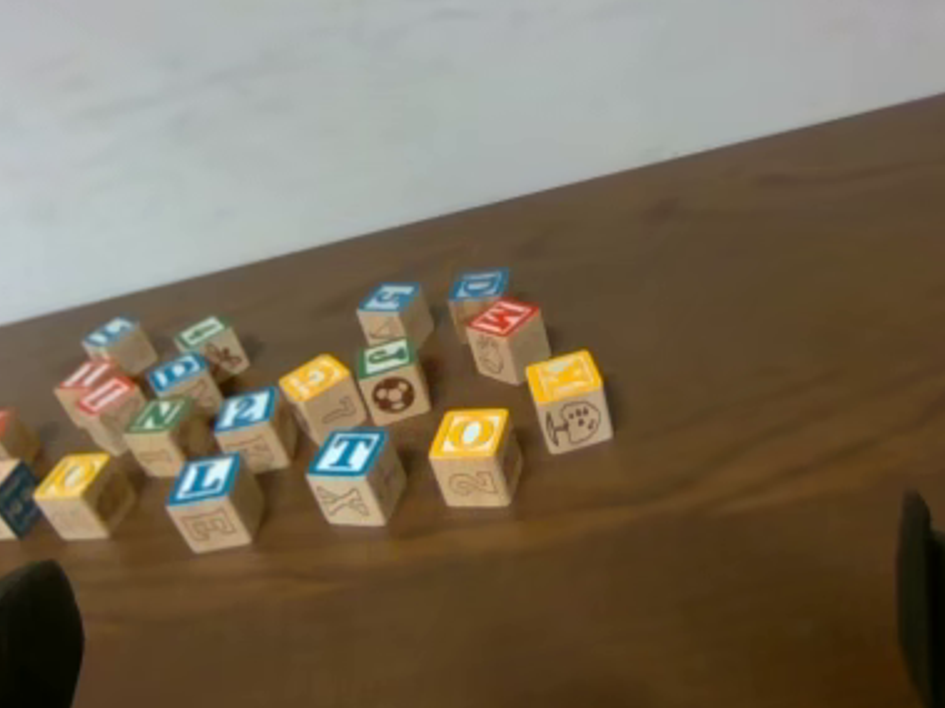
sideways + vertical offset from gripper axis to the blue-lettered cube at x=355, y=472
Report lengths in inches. Left: 2.0 inches, then down: 5.0 inches.
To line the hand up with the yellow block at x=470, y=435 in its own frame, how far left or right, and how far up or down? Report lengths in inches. Left: 0.1 inches, then down: 4.4 inches.
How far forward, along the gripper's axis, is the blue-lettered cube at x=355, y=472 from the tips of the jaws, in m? 0.213 meters.
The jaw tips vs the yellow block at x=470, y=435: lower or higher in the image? Lower.
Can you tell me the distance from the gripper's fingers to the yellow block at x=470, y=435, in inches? 9.8 inches.
